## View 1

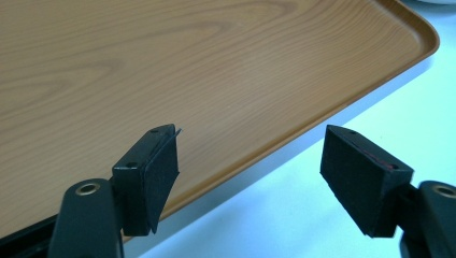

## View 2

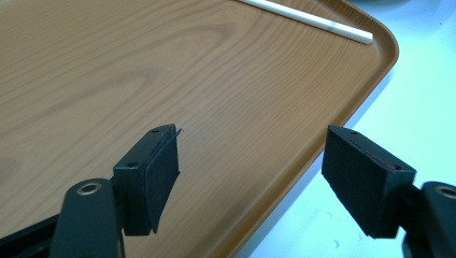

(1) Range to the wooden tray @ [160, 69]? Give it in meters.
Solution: The camera is 0.170 metres from the wooden tray @ [160, 69].
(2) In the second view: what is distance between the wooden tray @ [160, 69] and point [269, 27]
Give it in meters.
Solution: About 0.098 metres apart.
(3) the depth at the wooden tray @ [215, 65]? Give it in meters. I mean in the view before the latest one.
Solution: About 0.189 metres from the camera.
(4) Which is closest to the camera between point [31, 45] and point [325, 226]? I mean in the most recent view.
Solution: Point [325, 226] is closer to the camera.
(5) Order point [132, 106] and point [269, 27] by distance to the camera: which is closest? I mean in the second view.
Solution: Point [132, 106], by the look of it.
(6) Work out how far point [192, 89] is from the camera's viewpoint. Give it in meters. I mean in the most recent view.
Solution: The depth is 0.165 metres.
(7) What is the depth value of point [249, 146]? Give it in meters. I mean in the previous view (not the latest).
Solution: Point [249, 146] sits about 0.158 metres away.
